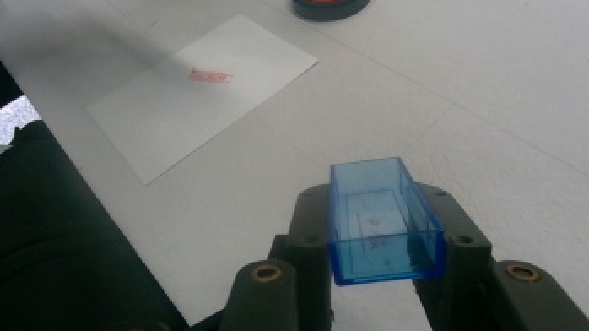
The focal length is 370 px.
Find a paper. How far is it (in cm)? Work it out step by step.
Location: (161, 115)
Edge pixels: (117, 145), (273, 35)
Size in the image = √((273 − 117)² + (145 − 35)²) = 191 px
Physical size ≈ 14.4 cm
Depth = focal length × physical size / size in the image = 370 × 14.4 / 191 = 27.9 cm
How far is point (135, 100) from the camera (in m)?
0.274
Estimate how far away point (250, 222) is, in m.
0.207
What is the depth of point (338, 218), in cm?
8.9
